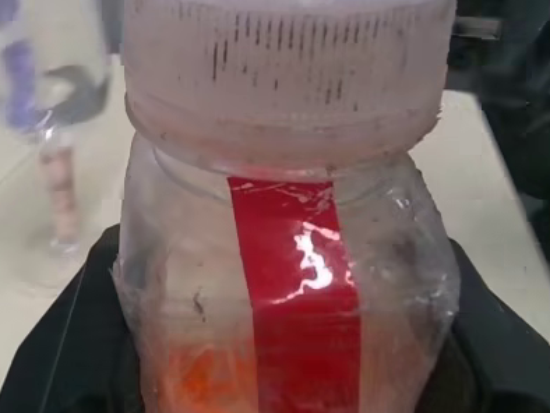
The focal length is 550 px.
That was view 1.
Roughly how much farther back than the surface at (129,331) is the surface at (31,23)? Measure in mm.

160 mm.

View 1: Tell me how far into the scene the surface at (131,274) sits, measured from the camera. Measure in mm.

66 mm.

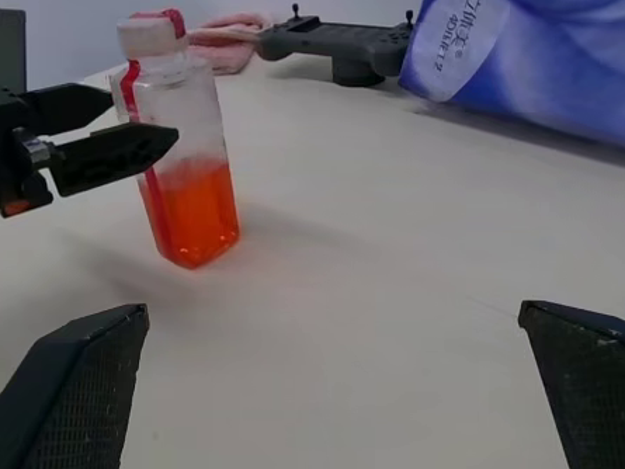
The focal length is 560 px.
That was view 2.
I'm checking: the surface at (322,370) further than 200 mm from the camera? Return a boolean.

True

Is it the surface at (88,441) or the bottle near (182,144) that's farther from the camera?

The bottle near (182,144).

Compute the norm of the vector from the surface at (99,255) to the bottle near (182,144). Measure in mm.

121 mm.

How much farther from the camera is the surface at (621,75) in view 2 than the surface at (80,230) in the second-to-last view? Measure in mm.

89 mm.

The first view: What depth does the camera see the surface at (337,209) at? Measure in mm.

62 mm.

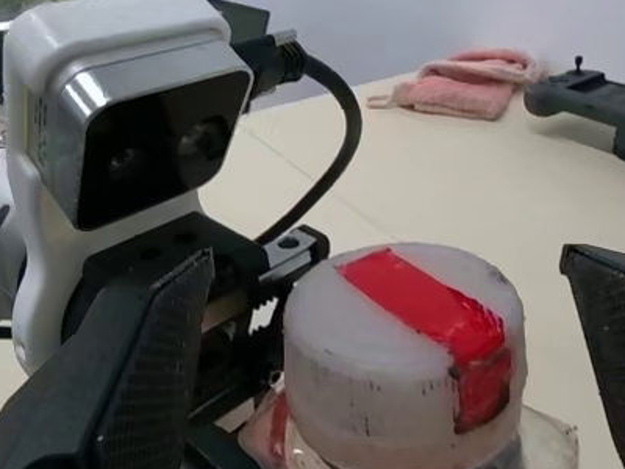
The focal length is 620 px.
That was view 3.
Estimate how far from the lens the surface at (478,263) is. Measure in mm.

111 mm.

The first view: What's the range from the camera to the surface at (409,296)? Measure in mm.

63 mm.

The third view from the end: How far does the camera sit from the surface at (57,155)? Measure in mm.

285 mm.

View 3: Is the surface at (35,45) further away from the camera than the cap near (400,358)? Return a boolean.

True

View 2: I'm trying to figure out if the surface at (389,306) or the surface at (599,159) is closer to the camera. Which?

The surface at (389,306).

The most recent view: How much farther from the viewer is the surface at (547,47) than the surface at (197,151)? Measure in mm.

629 mm.

